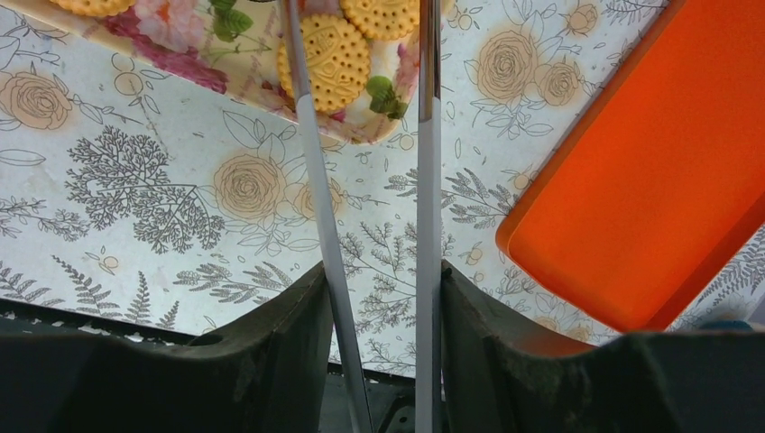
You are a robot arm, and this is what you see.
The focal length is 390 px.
[request] How much reach is still needed along the approach axis to get level with the cookie at [333, 40]? A rough figure will do. Say it as you would aloud.
[reply] One hundred fourteen millimetres
[request] After going 200 millimetres forward, am I still short of the orange box at [639, 212]?
[reply] No
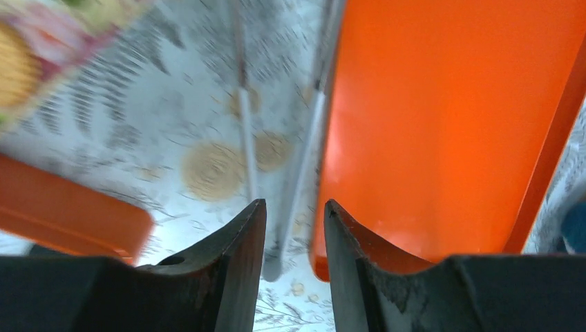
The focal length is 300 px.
[request] How much reach is still needed along the approach axis to get level with the cookie at [19, 63]? A rough figure will do. Say it as you would aloud.
[reply] Sixty-six millimetres
